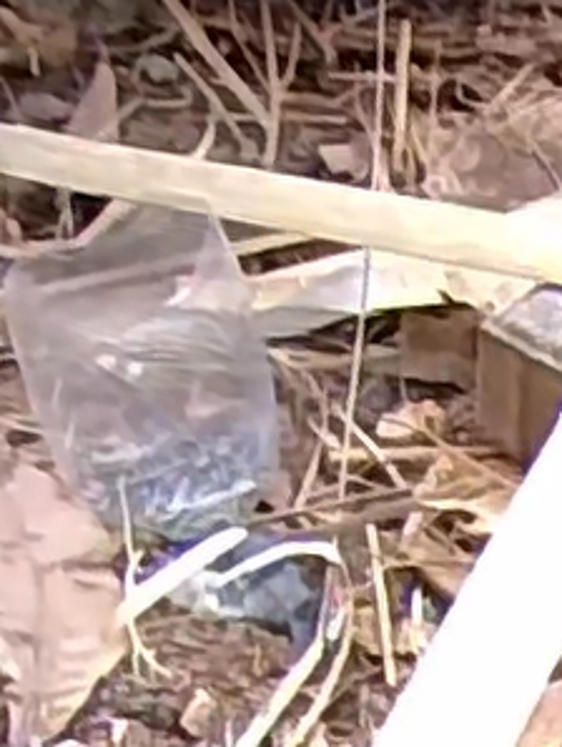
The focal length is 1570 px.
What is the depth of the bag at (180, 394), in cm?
63.2
